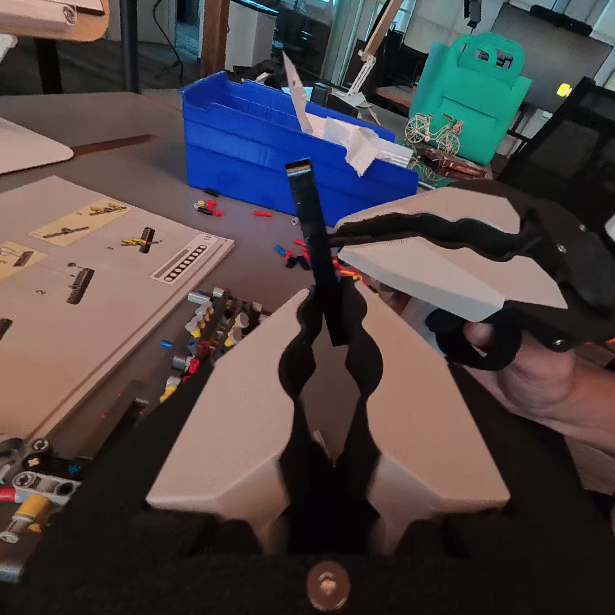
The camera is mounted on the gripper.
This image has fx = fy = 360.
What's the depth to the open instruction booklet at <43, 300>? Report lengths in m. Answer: 0.266 meters
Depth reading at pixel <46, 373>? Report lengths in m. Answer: 0.221 meters
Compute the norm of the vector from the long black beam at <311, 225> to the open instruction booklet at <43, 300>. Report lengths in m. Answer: 0.234 meters
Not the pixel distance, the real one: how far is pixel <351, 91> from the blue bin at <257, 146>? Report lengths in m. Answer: 1.222 meters
